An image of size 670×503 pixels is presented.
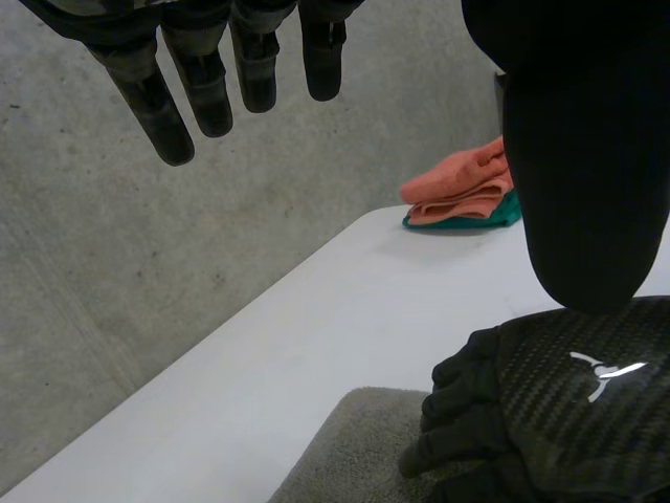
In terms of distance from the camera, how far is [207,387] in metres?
0.55

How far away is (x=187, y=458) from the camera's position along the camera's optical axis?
427mm

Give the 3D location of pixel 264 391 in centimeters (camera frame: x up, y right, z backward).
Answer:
(-16.1, -8.5, -48.4)

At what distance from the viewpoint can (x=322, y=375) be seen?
0.47 meters

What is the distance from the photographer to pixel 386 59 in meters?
1.11

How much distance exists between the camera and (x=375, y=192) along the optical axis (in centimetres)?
105.6

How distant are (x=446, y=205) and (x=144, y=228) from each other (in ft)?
1.58

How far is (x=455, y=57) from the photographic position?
1375 millimetres

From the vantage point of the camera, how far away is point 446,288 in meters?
0.53

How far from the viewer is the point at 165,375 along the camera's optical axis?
635 mm

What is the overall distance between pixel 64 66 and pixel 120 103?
0.266 ft

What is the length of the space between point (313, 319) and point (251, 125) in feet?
1.37

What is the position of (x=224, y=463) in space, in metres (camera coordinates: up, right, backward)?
(-0.203, -0.109, -0.398)

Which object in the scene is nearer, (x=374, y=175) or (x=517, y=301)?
(x=517, y=301)

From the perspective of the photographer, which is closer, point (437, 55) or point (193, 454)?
point (193, 454)

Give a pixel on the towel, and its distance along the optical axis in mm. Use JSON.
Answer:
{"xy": [356, 451], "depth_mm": 296}

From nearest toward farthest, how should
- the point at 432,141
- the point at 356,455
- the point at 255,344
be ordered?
the point at 356,455 < the point at 255,344 < the point at 432,141

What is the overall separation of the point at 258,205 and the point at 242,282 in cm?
15.2
